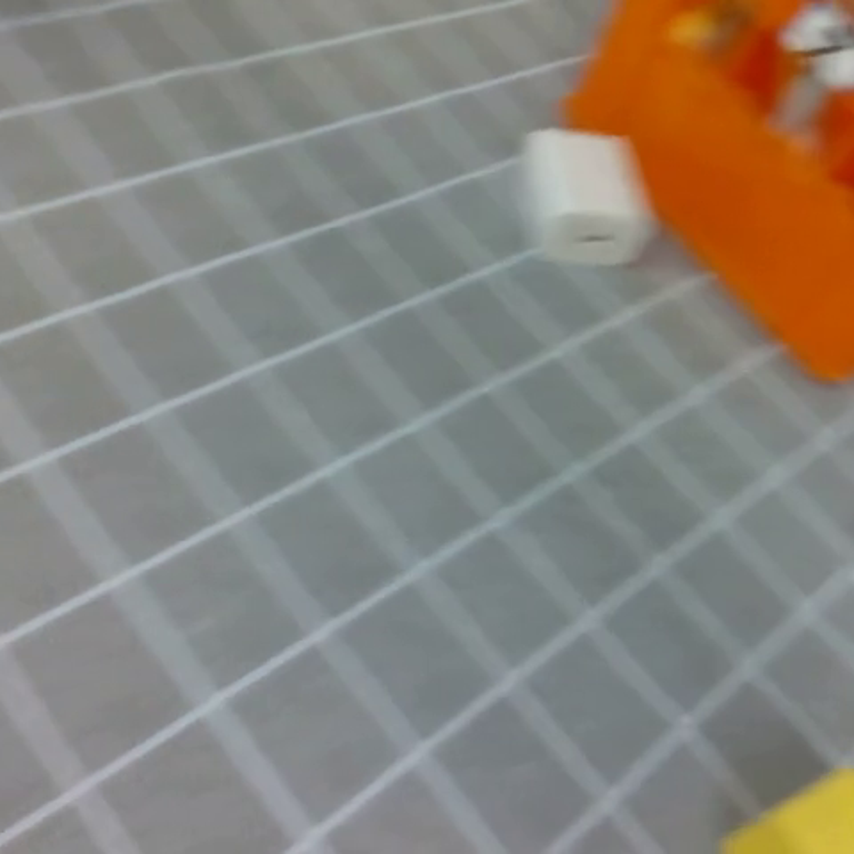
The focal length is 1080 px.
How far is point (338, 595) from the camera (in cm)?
34.6
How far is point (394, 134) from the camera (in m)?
0.488
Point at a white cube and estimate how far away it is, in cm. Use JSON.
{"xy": [588, 209], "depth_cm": 46.5}
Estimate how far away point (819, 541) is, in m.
0.433
